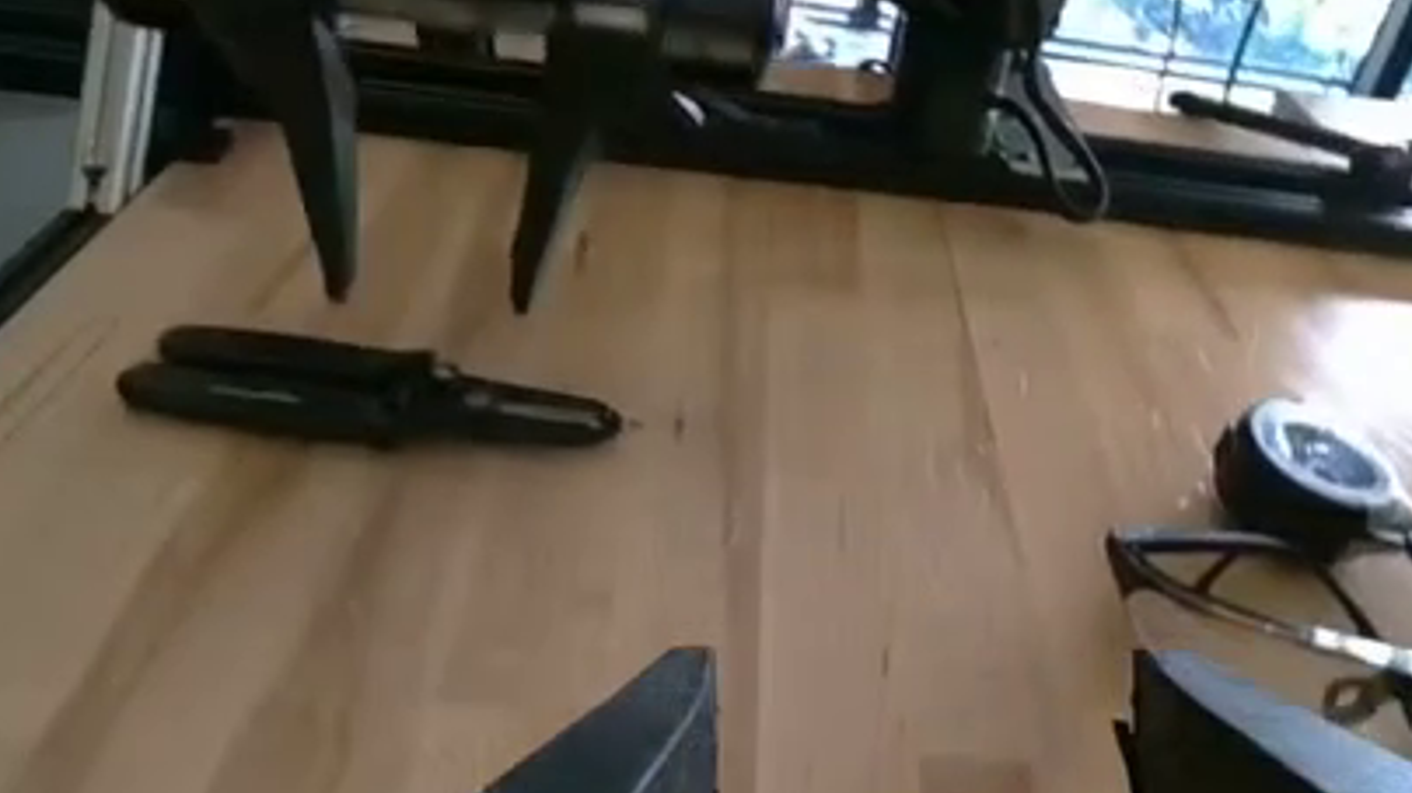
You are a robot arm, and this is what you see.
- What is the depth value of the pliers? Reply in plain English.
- Estimated at 380 mm.
